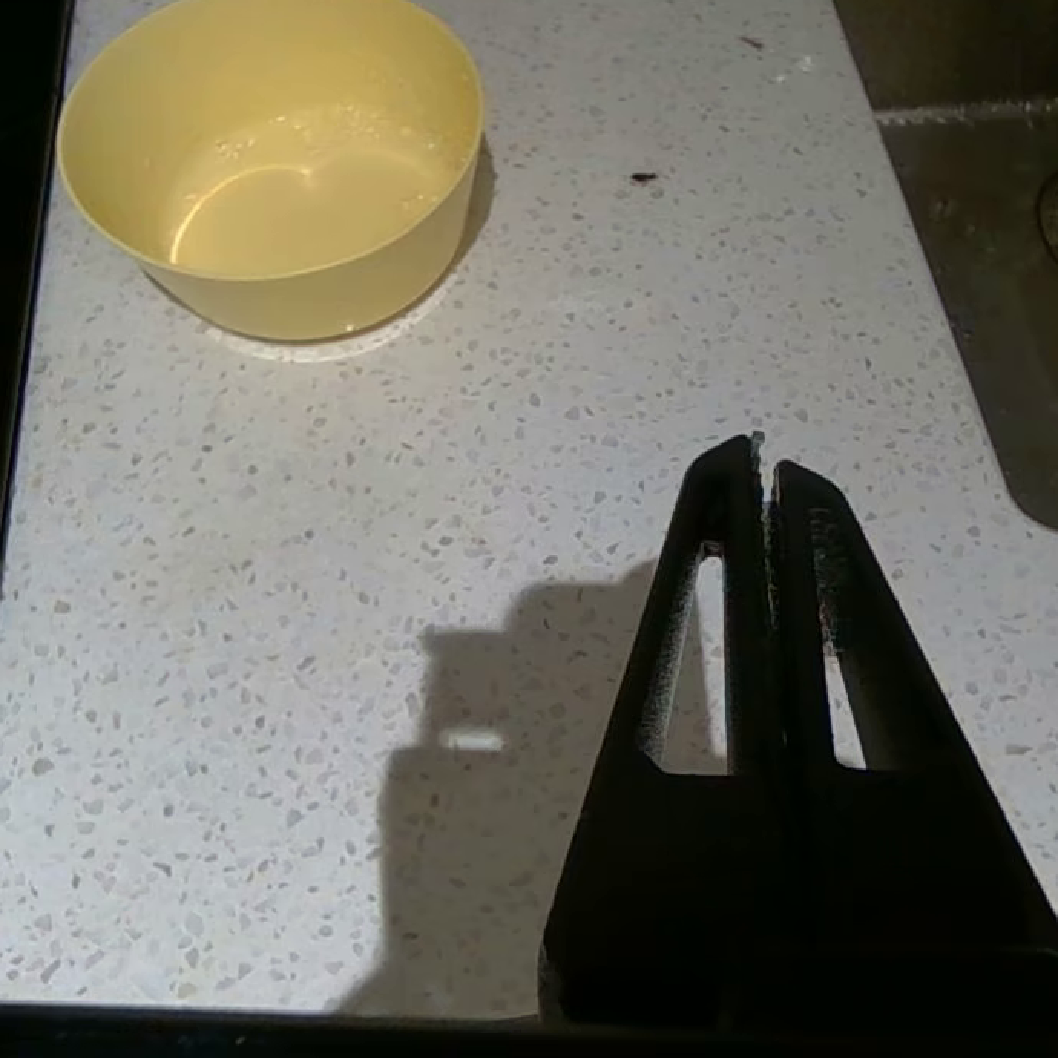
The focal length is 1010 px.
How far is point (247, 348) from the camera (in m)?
0.318
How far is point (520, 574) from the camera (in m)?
0.290
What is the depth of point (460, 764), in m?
0.266
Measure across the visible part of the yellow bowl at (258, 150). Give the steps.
Physical size ≈ 12.3 cm
Edge pixels: (66, 113), (471, 192)
Size in pixels = √((471 - 66)² + (192 - 113)²) = 413 px
